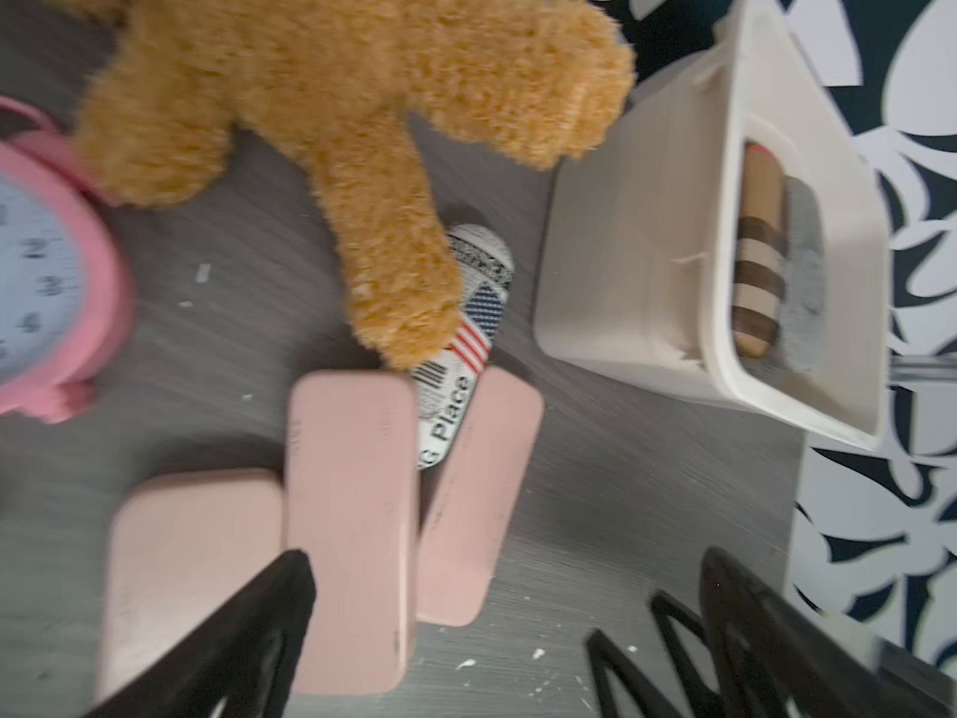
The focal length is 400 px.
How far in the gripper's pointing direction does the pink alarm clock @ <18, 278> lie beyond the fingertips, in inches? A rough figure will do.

3 inches.

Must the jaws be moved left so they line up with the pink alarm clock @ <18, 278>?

Yes.

